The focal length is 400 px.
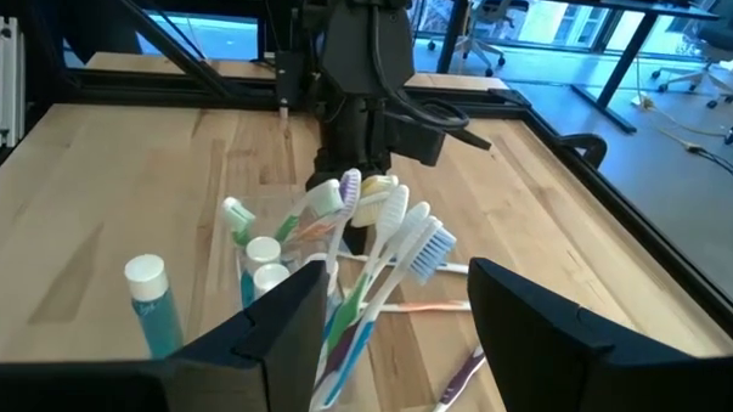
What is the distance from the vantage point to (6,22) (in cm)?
45.2

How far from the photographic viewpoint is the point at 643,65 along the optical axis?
3568 mm

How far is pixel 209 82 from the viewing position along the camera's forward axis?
560 millimetres

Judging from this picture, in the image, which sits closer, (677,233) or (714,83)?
(677,233)

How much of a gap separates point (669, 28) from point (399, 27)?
4.43 m

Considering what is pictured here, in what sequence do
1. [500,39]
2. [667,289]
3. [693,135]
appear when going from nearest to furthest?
[667,289]
[693,135]
[500,39]

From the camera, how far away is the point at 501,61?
338.7cm

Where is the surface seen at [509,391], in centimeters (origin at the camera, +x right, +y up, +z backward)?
(3.1, -4.0, -8.3)

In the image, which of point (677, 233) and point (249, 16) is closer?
point (249, 16)

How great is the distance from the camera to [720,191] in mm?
2332

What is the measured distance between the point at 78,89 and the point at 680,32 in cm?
459.7

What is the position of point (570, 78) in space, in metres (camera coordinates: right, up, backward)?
(1.756, 1.099, -3.357)

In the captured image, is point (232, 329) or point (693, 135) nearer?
point (232, 329)

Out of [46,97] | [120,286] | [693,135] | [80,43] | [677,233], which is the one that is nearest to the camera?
[120,286]

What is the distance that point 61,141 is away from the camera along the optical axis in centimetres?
46.5

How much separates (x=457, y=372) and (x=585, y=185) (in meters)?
0.38

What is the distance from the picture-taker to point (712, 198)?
7.413 feet

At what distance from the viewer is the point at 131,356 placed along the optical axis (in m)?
0.29

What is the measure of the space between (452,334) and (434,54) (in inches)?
127.00

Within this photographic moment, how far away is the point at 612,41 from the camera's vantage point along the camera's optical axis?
366.8 centimetres

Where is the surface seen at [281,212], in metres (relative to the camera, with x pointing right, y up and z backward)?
(-0.093, -0.006, -0.429)

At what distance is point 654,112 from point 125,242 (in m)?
3.90

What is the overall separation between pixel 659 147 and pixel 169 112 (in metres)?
3.15
